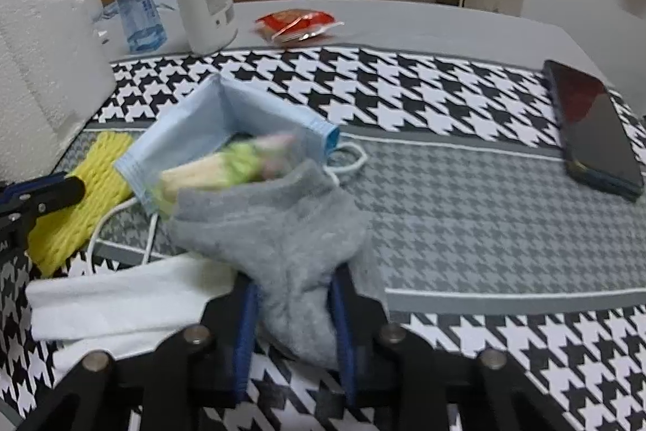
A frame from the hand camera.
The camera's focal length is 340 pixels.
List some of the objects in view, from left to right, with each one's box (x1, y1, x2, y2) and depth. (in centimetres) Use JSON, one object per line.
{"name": "white cloth", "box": [27, 254, 236, 379], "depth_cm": 13.4}
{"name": "blue face mask", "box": [115, 74, 339, 211], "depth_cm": 21.3}
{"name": "red snack package", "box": [256, 9, 343, 44], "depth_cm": 30.3}

